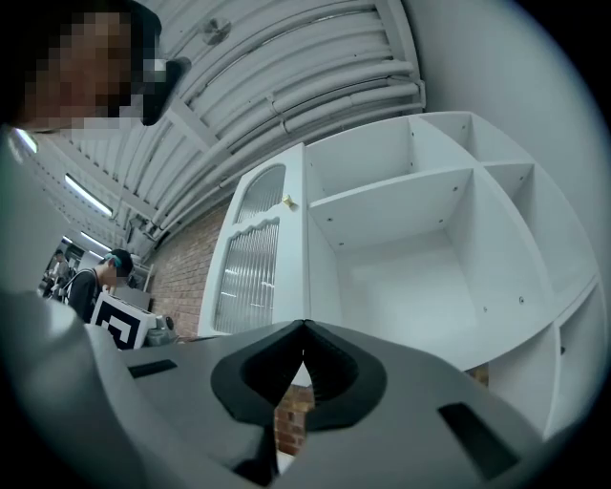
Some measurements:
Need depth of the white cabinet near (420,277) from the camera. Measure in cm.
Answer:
35.2
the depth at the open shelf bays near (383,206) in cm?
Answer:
31.0
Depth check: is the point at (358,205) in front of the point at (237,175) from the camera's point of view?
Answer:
yes
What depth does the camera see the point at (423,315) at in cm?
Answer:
30.6
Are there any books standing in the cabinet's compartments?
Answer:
No, the compartments I can see look empty.
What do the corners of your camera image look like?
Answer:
Dark, with heavy vignetting
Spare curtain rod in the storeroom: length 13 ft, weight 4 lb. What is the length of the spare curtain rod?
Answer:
The spare curtain rod is 13 ft long.
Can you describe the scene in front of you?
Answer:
A white cabinet with open compartments stands ahead, its door with ribbed glass panes swung open. Gripper jaws fill the bottom of the view, and a person with a blurred face is close by at the top left. Behind them are a brick wall, a white ceiling with pipes and other people in the background.
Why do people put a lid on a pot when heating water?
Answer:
A lid traps heat and steam, so the water boils sooner.
